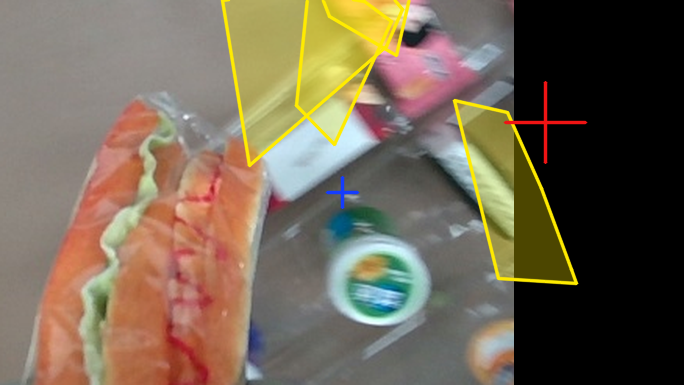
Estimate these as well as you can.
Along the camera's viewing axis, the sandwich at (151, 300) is 11.1 cm out.
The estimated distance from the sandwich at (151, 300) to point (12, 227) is 50.4 cm.
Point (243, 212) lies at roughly 13.9 cm from the camera.
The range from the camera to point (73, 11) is 50.9 cm.
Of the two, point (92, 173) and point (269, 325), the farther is point (269, 325).
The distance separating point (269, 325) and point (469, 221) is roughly 19.1 cm.
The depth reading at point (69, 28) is 51.4 cm.
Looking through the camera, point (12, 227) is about 56.5 cm away.
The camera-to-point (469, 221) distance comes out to 53.0 cm.
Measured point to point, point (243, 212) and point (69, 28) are 43.6 cm apart.
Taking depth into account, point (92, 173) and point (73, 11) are 41.5 cm apart.
